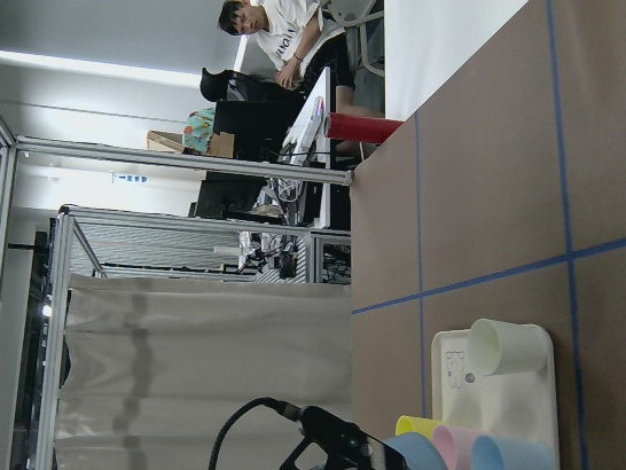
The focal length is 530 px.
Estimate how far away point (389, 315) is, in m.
1.22
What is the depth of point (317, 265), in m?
2.11
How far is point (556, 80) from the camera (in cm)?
72.3
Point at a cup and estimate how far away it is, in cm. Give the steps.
Position in the image: (502, 349)
Edge pixels: (508, 323), (508, 373)
Apparent span = 373 - 323 = 50 px
Physical span ≈ 6.5 cm
Depth = focal length × physical span / apparent span = 530 × 6.5 / 50 = 68.9 cm
